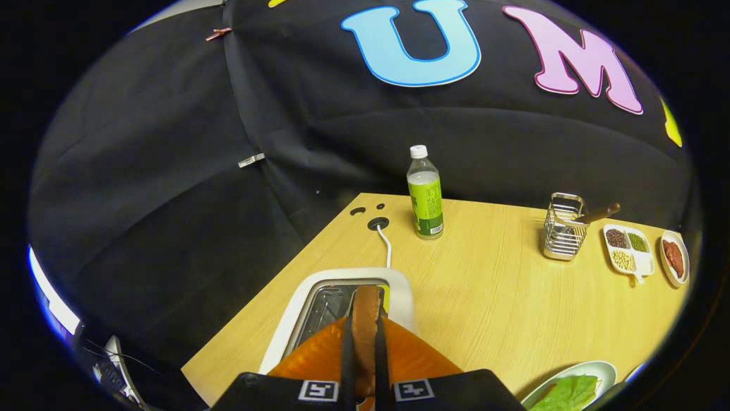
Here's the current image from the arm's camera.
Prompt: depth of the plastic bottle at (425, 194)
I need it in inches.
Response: 16.2

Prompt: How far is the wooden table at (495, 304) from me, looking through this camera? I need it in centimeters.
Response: 27.8

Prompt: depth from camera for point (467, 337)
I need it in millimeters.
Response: 245

